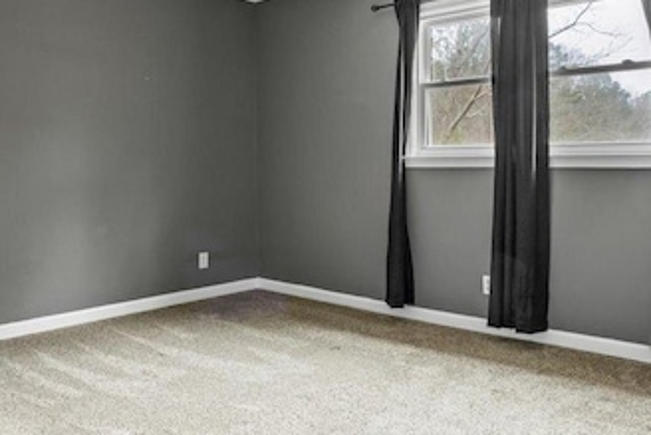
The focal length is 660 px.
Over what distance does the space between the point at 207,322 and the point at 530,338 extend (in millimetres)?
2197

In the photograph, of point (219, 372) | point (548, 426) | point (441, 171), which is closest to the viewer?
point (548, 426)

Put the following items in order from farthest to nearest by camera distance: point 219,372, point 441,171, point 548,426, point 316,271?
1. point 316,271
2. point 441,171
3. point 219,372
4. point 548,426

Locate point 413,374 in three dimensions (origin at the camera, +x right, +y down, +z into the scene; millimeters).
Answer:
(474, 812, 3484)

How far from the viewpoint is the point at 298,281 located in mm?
5593

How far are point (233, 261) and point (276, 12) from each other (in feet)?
7.07

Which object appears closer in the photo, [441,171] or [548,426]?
[548,426]

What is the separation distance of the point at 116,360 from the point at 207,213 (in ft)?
6.03

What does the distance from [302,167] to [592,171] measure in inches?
100

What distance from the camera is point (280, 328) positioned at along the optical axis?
14.8 feet

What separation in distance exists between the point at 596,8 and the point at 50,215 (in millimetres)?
3796

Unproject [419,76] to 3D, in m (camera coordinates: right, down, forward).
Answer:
(0.68, -1.01, 4.59)

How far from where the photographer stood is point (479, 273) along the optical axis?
4.25m

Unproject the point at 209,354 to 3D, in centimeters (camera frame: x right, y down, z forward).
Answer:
(-65, 78, 400)

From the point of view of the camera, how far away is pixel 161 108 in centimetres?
525

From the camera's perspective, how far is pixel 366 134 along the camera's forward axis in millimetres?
4949

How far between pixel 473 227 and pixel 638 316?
1186 mm

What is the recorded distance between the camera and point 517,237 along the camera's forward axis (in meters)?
3.89

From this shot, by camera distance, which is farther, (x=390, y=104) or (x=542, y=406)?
(x=390, y=104)

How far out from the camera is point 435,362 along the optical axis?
3.66 metres

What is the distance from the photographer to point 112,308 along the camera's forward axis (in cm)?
504

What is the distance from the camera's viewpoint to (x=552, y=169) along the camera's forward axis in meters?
3.78
